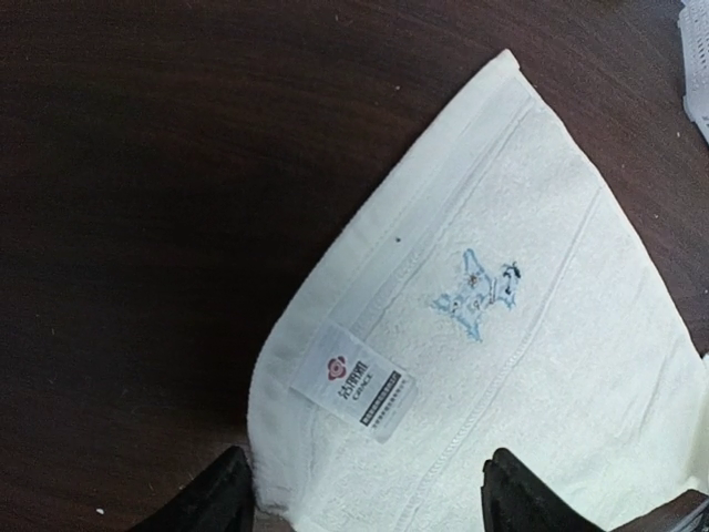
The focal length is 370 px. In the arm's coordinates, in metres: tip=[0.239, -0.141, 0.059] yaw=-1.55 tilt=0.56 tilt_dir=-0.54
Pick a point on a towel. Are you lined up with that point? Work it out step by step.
Towel: pixel (489, 309)
Going straight down, the gripper lands at: (327, 417)
Error right in the image ≈ 0.076 m
Error up in the image ≈ 0.041 m
Image right, in the arm's axes = (cos(yaw), sin(yaw)) = (cos(-1.55), sin(-1.55)) = (0.021, -1.000)
Image up, in the arm's axes = (-sin(yaw), cos(yaw)) = (1.000, 0.021)
Move = error right × image right + error up × image up = 0.076 × (0.021, -1.000) + 0.041 × (1.000, 0.021) = (0.043, -0.075) m
Target = tip + move = (0.239, -0.141) + (0.043, -0.075) = (0.282, -0.216) m
Length of the move = √(0.043² + (-0.075)²) = 0.086 m
Lined up (within 0.02 m)? 0.086 ≥ 0.02, so no
